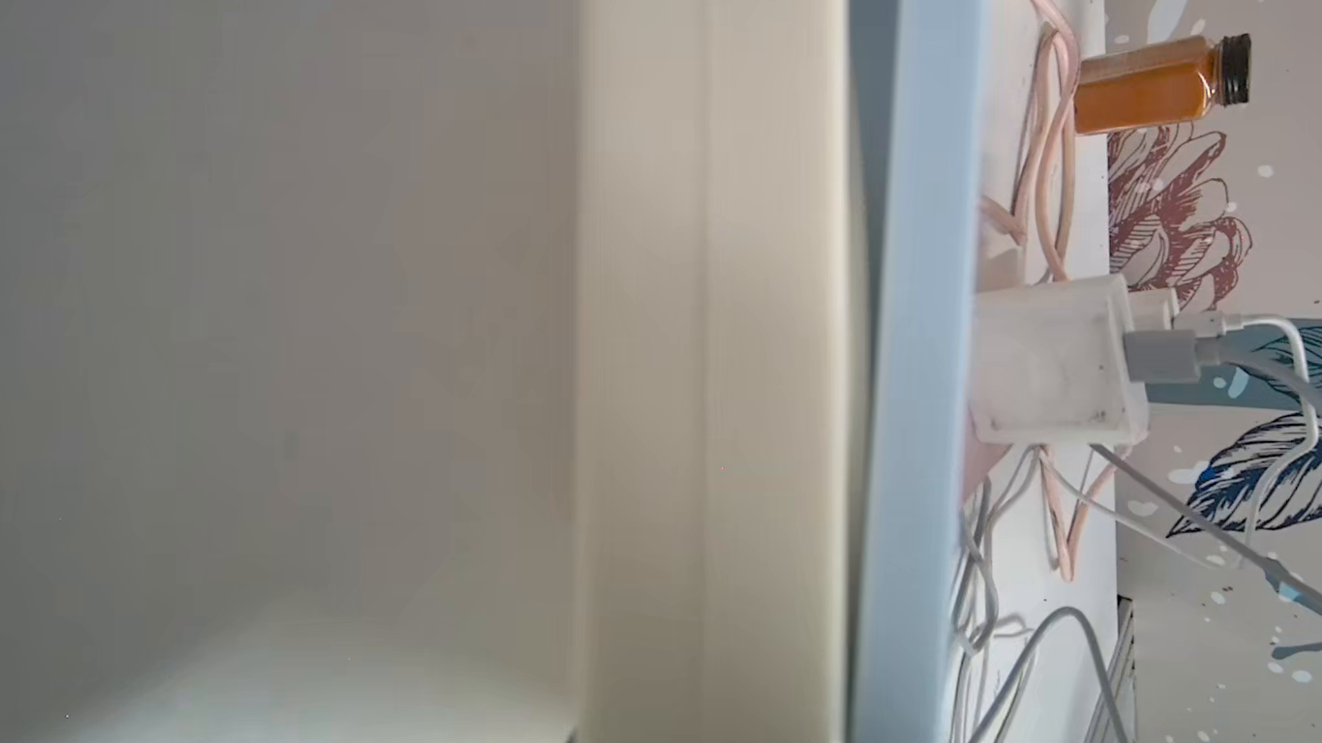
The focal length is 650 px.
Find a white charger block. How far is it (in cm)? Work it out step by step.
Location: (1053, 391)
Opposite edges: (1041, 284), (1063, 442)
Size in pixels = sqrt((1063 - 1041)^2 + (442 - 284)^2) = 160 px
Actual size: about 5.7 cm
Depth = focal length * actual size / size in pixels = 650 * 5.7 / 160 = 23.2 cm
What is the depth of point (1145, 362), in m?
0.231
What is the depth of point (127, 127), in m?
0.088
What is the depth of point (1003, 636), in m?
0.383
